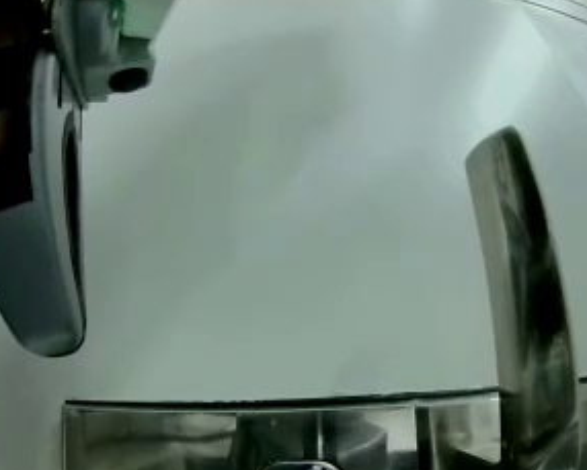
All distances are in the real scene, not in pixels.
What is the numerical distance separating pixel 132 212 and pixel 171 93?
10.7 cm

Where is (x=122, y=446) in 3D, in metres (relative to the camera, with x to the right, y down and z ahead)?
(-0.088, 0.096, 0.119)

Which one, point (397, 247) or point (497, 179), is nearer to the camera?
point (497, 179)

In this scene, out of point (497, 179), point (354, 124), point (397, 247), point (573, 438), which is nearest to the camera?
point (573, 438)

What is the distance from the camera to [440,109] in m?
0.205

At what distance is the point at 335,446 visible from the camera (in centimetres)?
10.8

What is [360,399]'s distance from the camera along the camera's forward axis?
0.124 m

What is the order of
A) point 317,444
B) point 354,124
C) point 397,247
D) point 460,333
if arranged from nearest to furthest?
point 317,444 < point 460,333 < point 397,247 < point 354,124

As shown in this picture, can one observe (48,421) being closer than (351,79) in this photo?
Yes

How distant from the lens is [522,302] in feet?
0.240

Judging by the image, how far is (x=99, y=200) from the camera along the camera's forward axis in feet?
0.654

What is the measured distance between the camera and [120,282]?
0.169 m

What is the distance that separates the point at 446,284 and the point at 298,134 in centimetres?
12.8

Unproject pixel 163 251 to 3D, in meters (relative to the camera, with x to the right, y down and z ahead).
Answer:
(-0.074, 0.007, 0.174)

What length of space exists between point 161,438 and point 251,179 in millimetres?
148

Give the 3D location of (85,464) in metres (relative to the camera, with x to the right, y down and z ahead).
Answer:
(-0.112, 0.107, 0.115)

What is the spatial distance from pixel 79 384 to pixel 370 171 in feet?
0.676

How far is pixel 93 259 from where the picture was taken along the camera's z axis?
0.586 feet

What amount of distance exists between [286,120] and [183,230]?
0.097m

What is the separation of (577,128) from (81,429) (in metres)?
0.393

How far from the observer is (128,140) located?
0.727ft

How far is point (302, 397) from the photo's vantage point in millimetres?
128

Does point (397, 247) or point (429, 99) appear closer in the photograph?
point (397, 247)
